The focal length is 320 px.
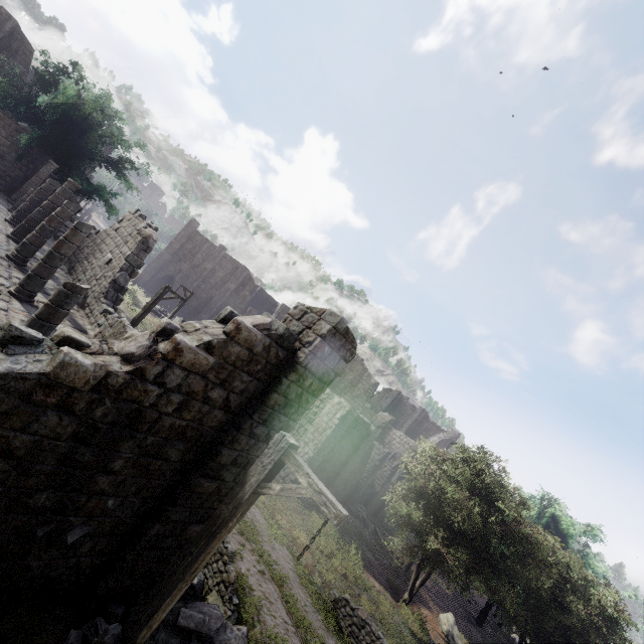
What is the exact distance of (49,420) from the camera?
14.1ft

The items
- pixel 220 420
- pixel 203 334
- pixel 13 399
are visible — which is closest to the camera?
pixel 13 399

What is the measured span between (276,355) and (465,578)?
16607 millimetres

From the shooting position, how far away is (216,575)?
8414mm

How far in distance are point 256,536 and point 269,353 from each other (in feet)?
29.9

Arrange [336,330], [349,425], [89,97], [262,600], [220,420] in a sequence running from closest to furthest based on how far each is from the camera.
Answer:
[220,420] < [336,330] < [262,600] < [349,425] < [89,97]

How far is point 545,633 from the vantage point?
1638 centimetres

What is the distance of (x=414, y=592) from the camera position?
16344 millimetres

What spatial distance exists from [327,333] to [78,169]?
31.1 metres

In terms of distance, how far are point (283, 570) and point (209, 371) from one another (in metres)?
9.46

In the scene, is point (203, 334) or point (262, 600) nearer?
point (203, 334)

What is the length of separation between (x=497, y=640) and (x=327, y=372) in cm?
3620

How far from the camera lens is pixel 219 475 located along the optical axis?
260 inches

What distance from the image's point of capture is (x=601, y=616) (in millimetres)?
17172

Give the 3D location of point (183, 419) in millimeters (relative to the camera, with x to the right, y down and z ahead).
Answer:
(-2452, 1721, 5707)

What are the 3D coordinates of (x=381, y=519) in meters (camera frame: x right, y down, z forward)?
(6.44, 21.26, 34.62)

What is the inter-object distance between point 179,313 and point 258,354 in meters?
44.7

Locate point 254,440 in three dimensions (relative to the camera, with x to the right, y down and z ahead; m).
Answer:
(-1.43, 2.49, 6.78)

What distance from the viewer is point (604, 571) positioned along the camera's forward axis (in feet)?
80.9

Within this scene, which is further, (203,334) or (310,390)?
(310,390)

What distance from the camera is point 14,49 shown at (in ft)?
96.4

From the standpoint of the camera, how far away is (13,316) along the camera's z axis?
961 centimetres

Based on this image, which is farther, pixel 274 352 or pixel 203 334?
pixel 274 352
